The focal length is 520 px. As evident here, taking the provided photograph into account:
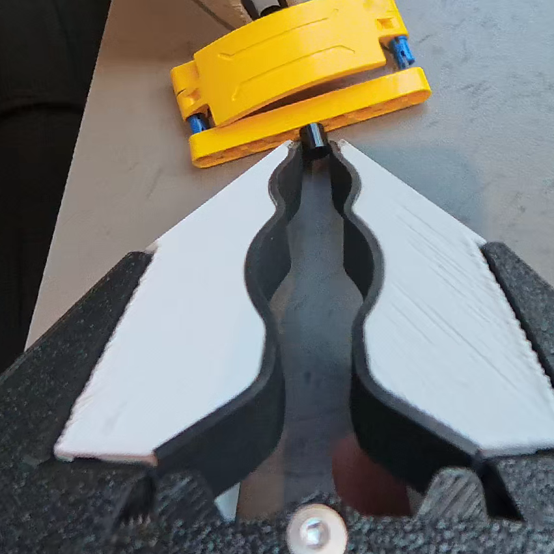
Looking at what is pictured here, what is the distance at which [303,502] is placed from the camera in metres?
0.14

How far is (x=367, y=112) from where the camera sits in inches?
5.69

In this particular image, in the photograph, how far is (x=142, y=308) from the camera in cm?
8.7

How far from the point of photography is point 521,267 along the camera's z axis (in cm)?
9.0

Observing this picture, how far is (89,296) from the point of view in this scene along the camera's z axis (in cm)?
9.0
